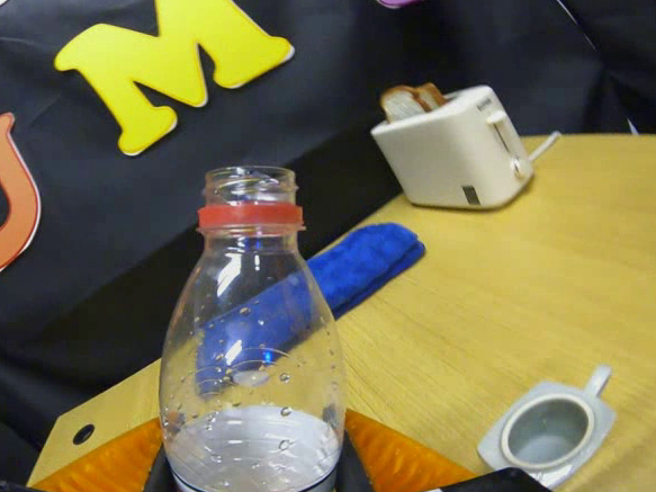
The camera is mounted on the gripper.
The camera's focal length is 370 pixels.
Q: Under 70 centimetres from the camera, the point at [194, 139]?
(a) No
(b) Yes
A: (b) Yes
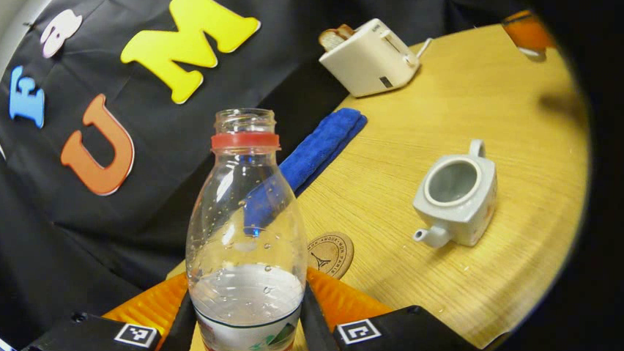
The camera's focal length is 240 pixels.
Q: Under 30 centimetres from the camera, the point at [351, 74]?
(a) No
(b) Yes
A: (a) No
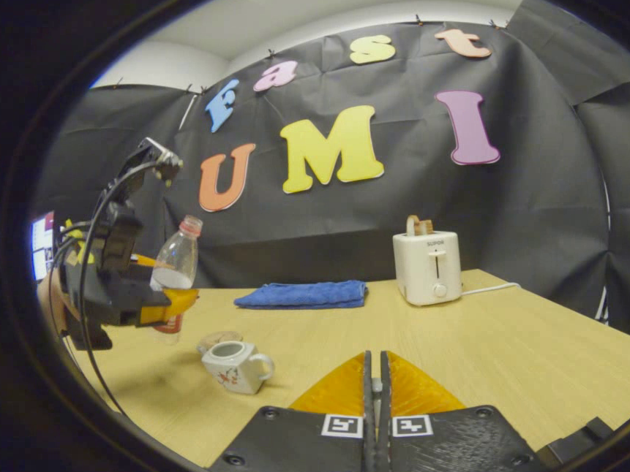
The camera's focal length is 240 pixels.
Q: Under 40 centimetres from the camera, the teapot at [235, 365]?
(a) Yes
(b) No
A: (a) Yes
